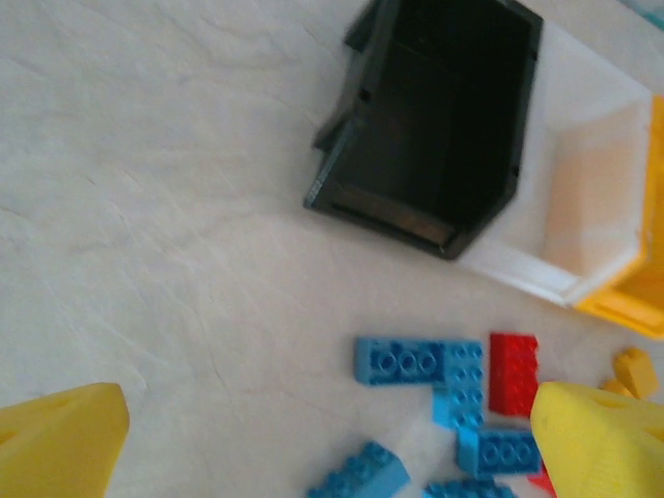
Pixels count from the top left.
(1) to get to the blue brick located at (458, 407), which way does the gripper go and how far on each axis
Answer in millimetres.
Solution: right by 95, down by 159 and forward by 146
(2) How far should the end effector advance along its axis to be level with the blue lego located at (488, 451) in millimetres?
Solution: 137
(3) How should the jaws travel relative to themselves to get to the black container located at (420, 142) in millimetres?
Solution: right by 76, up by 7 and forward by 265
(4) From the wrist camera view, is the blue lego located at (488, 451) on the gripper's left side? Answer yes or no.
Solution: No
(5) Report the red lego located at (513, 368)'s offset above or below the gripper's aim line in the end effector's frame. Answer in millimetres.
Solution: down by 150
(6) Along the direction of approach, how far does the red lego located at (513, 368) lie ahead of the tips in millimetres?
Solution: 176
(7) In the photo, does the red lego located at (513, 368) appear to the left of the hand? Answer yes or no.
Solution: No
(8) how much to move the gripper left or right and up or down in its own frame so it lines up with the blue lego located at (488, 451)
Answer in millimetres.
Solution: right by 121 and down by 195
